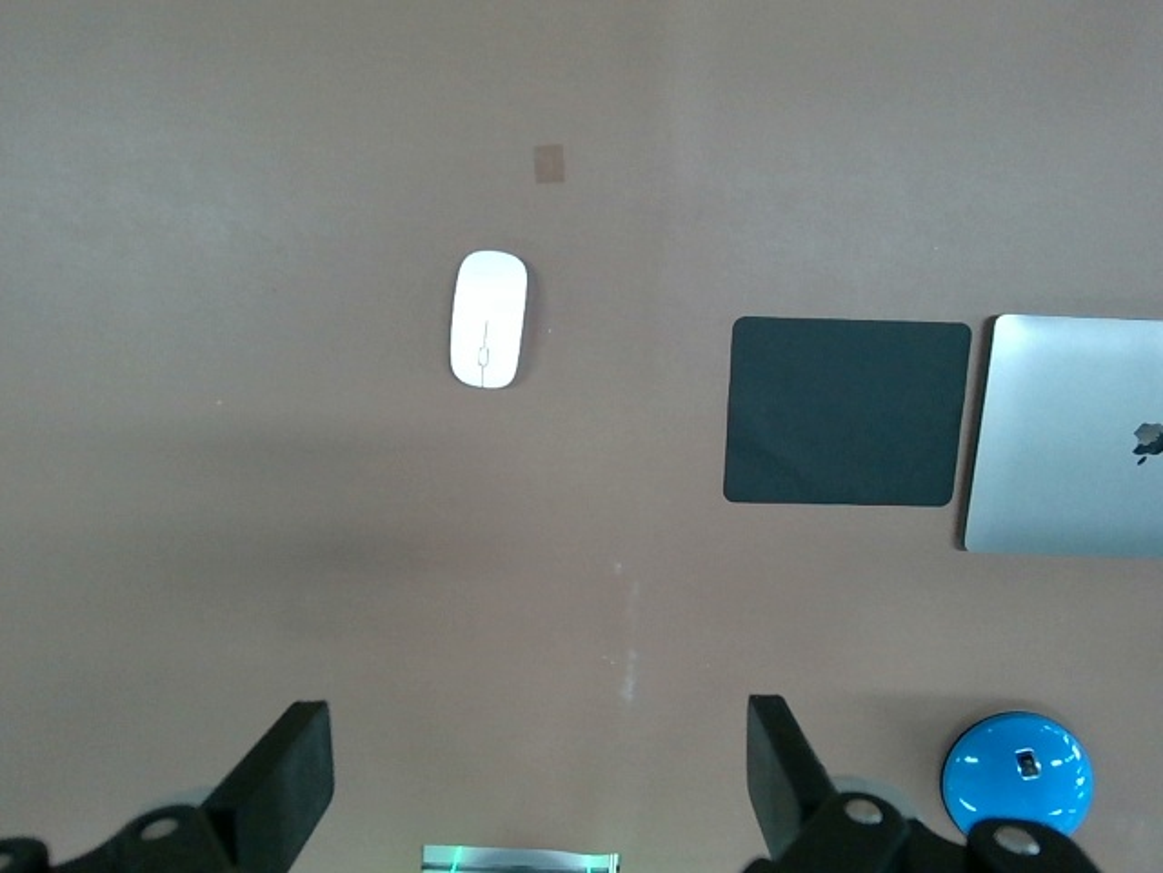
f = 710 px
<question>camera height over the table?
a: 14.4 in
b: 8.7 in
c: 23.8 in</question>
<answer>c</answer>
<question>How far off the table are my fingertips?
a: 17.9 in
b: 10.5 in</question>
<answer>a</answer>
